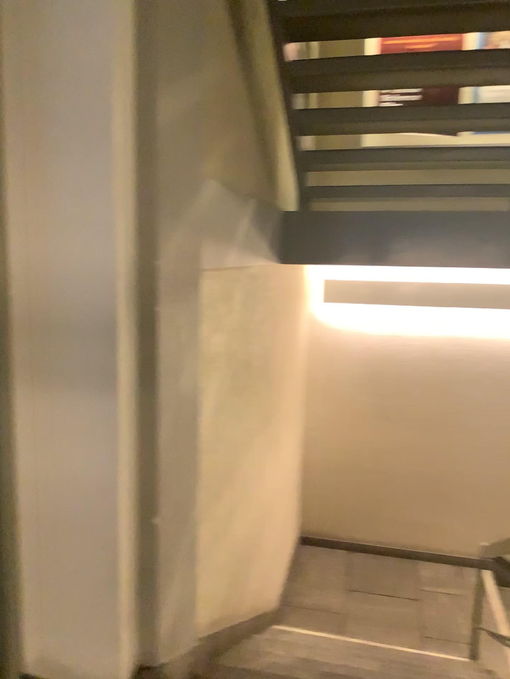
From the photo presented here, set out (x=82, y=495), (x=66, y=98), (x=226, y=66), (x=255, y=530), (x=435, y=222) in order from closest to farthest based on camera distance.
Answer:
1. (x=66, y=98)
2. (x=82, y=495)
3. (x=226, y=66)
4. (x=255, y=530)
5. (x=435, y=222)

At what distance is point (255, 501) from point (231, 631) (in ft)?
2.19

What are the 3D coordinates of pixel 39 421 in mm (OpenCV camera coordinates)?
(-678, 284, 1793)

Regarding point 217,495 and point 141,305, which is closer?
point 141,305

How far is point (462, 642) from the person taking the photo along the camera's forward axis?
3.74 m

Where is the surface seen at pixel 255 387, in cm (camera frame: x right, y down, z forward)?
(1, 31, 319)

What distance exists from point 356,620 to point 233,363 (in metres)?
2.25

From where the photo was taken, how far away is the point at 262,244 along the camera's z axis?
9.92ft

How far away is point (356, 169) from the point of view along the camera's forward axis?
138 inches

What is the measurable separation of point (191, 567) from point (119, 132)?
5.02ft

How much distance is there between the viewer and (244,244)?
2.65 m

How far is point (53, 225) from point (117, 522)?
0.93 m

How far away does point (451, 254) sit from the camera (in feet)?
11.9

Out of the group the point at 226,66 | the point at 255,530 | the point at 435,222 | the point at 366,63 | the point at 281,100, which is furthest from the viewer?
the point at 435,222

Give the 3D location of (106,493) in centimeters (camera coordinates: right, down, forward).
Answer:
(-46, 50, 177)

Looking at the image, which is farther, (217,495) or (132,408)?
(217,495)

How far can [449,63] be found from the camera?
2727mm

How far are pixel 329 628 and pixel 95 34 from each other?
3565mm

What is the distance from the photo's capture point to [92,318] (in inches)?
66.9

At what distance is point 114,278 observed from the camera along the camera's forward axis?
1656mm

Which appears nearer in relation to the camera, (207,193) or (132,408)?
(132,408)

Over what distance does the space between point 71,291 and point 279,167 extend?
198 centimetres

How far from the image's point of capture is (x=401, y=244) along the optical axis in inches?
146
